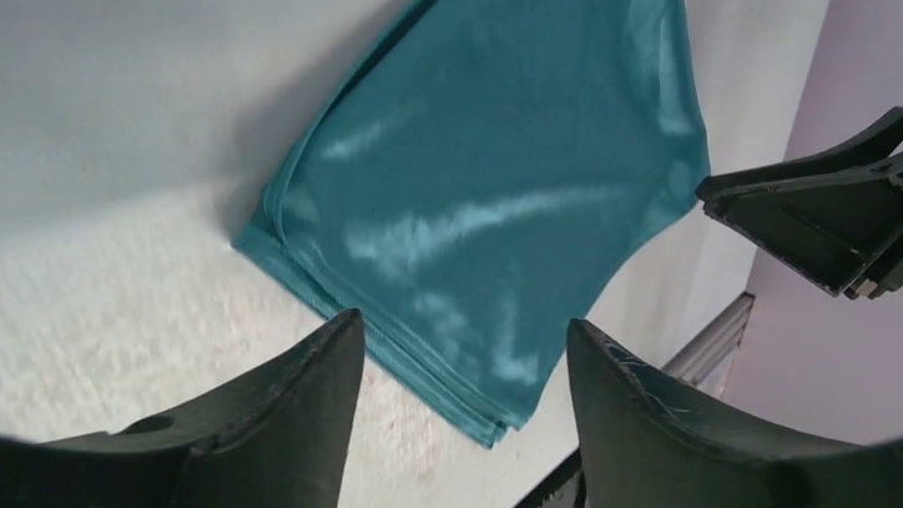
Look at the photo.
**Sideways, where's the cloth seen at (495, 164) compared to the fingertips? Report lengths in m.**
The arm's lateral step to align the jaws with the cloth seen at (495, 164) is 0.014 m to the right.

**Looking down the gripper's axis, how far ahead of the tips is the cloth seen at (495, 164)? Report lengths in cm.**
Along the tool axis, the cloth seen at (495, 164) sits beyond the tool tip by 11.4 cm.

